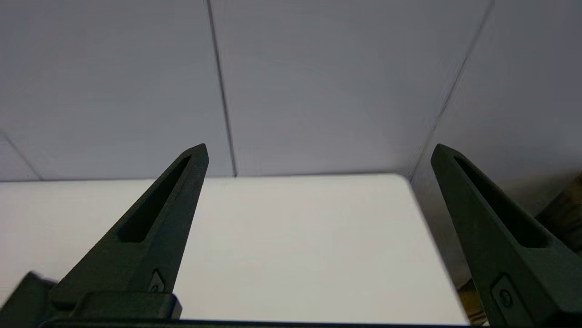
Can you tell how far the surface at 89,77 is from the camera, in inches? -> approximately 18.1 in
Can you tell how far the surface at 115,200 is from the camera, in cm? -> approximately 58.2 cm
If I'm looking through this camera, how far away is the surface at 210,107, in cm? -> approximately 50.7 cm
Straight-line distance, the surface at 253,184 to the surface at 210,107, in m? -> approximately 0.190 m
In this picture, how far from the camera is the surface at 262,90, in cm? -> approximately 49.0 cm
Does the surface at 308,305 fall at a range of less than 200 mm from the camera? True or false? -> false
